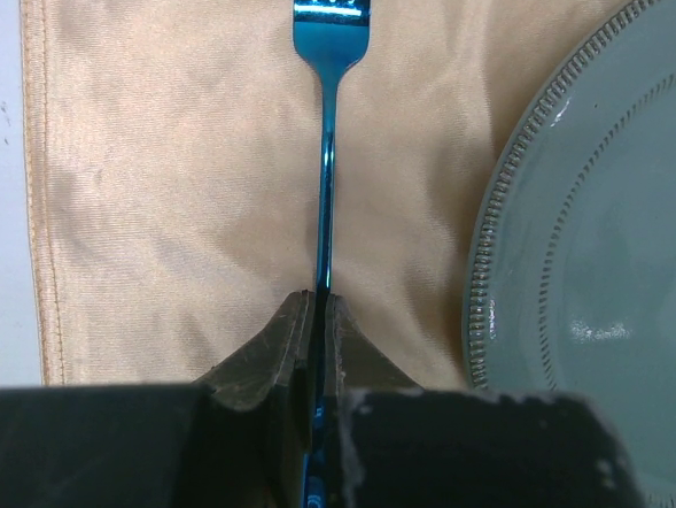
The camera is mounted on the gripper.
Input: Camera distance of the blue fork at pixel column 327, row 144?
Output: approximately 14.3 centimeters
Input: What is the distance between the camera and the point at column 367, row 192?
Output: approximately 14.7 centimeters
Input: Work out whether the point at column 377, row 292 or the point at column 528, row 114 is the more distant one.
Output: the point at column 377, row 292
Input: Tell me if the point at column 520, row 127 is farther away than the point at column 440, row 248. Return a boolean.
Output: false
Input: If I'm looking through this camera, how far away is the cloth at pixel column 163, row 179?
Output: approximately 14.2 centimeters
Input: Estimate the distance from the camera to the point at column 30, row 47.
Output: approximately 13.4 centimeters
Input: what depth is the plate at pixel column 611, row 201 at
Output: approximately 14.6 centimeters
